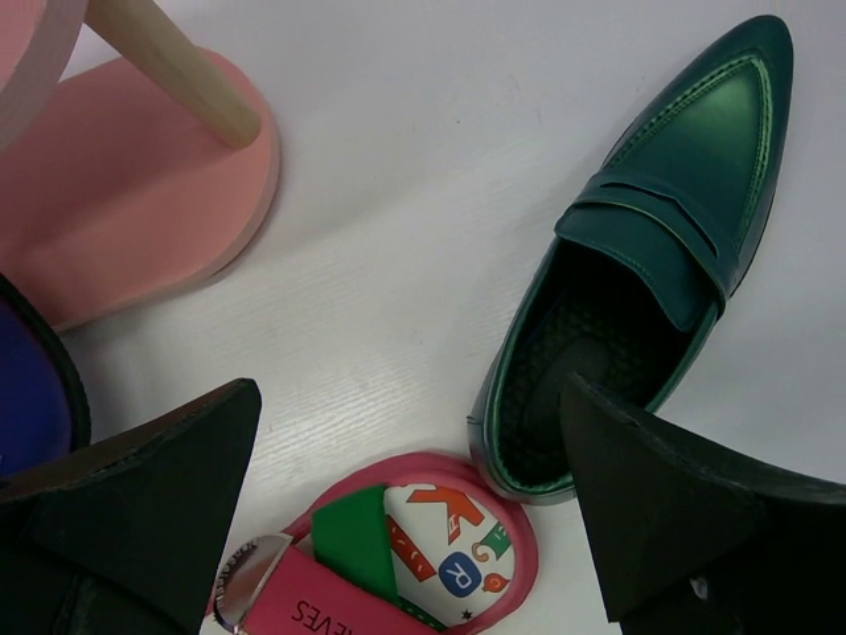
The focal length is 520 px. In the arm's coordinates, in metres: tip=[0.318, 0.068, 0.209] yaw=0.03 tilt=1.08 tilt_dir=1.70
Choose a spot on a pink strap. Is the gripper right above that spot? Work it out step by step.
Pink strap: at (304, 601)
Going straight down, the gripper lands at: (475, 409)
Error right in the image ≈ -0.080 m
Error up in the image ≈ -0.094 m
Image right, in the arm's axes = (cos(yaw), sin(yaw)) = (cos(0.03), sin(0.03)) = (1.000, 0.030)
Image up, in the arm's axes = (-sin(yaw), cos(yaw)) = (-0.030, 1.000)
Move = error right · image right + error up · image up = -0.080 · (1.000, 0.030) + (-0.094) · (-0.030, 1.000) = (-0.077, -0.096) m
Goal = tip + move = (0.318, 0.068) + (-0.077, -0.096) = (0.241, -0.028) m
Length of the move = √((-0.077)² + (-0.096)²) = 0.123 m
Lined up (within 0.02 m)? 0.123 ≥ 0.02, so no
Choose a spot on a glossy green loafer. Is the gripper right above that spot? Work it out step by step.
Glossy green loafer: at (648, 258)
Going straight down, the gripper lands at: (475, 409)
Error right in the image ≈ 0.090 m
Error up in the image ≈ 0.061 m
Image right, in the arm's axes = (cos(yaw), sin(yaw)) = (cos(0.03), sin(0.03)) = (1.000, 0.030)
Image up, in the arm's axes = (-sin(yaw), cos(yaw)) = (-0.030, 1.000)
Move = error right · image right + error up · image up = 0.090 · (1.000, 0.030) + 0.061 · (-0.030, 1.000) = (0.088, 0.064) m
Goal = tip + move = (0.318, 0.068) + (0.088, 0.064) = (0.406, 0.132) m
Length of the move = √(0.088² + 0.064²) = 0.109 m
Lined up (within 0.02 m)? 0.109 ≥ 0.02, so no
